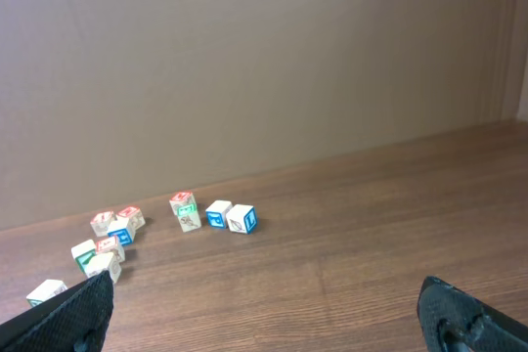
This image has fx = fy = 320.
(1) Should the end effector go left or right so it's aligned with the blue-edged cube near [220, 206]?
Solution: That's left.
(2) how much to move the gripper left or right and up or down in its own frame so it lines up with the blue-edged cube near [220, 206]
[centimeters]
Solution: Move 7.2 centimeters left and 17.6 centimeters down.
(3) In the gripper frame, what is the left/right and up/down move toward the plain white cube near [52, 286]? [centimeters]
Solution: It's 26.4 centimeters left and 21.4 centimeters down.
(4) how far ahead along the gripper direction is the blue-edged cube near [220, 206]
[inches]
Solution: 13.8 inches in the pointing direction.
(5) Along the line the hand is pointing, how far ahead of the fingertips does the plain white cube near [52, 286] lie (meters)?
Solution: Close to 0.220 meters.
